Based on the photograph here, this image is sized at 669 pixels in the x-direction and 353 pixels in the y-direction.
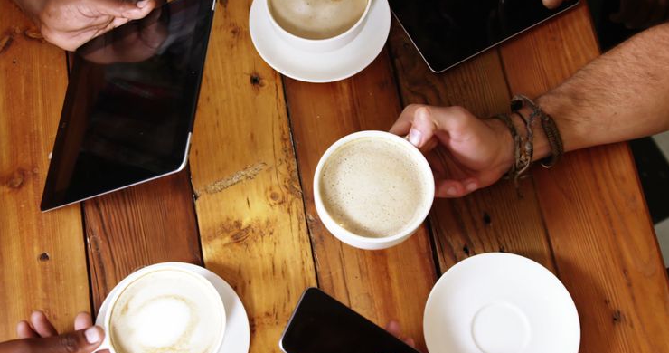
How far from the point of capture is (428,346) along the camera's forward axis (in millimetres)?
922

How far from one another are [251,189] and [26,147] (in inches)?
13.9

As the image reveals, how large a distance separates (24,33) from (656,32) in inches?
38.9

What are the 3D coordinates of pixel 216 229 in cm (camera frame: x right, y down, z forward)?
(-17, 8, 98)

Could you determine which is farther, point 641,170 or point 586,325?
point 641,170

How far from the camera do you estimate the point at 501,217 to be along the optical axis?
1.01 m

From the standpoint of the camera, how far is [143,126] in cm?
92

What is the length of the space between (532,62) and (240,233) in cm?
53

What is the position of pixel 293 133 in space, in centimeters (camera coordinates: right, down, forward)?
(-6, -6, 102)

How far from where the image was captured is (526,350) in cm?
92

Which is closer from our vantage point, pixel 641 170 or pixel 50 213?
pixel 50 213

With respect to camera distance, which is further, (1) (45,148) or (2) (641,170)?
(2) (641,170)

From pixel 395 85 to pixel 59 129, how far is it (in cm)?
51

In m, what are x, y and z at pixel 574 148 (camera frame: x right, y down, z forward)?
(0.35, -0.04, 1.02)

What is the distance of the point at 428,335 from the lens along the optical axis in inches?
36.5

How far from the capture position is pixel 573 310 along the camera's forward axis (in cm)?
93

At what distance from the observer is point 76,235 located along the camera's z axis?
3.20 feet

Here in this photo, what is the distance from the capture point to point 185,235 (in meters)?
0.98

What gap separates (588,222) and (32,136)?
2.73 feet

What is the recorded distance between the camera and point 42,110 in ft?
3.33

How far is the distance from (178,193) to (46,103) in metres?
0.25
